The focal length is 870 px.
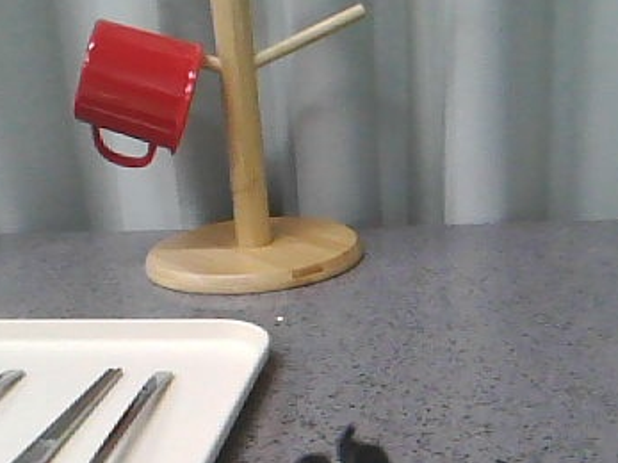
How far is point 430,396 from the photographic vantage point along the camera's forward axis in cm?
39.2

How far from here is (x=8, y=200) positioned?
2.392 ft

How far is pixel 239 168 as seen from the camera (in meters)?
0.59

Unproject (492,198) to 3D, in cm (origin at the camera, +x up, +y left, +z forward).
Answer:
(2.5, -13.8, 66.1)

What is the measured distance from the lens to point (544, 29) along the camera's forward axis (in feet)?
2.07

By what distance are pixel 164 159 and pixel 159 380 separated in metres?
0.31

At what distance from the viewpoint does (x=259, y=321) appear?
49.6 cm

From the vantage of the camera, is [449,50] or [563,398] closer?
[563,398]

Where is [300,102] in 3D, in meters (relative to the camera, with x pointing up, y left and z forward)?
(0.097, 0.007, 0.668)

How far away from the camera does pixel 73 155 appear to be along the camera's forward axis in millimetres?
726

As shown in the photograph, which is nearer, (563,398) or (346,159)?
(563,398)

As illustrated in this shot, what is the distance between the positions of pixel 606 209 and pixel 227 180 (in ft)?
0.97

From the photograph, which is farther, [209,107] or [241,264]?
[209,107]

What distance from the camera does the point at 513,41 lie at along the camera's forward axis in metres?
0.63

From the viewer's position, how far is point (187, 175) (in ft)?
2.30

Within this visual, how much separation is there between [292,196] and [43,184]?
0.21m

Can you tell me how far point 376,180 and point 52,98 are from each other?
268 mm

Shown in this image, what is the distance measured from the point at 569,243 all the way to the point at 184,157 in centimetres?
30.0

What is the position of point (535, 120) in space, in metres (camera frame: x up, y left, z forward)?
(0.082, -0.167, 0.649)

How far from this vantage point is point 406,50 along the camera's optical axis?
2.148 ft

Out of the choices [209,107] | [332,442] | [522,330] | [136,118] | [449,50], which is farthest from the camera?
[209,107]

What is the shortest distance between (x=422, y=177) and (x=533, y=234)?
9.8 cm

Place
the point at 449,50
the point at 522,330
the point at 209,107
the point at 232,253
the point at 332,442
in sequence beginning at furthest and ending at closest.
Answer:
the point at 209,107 > the point at 449,50 > the point at 232,253 > the point at 522,330 > the point at 332,442
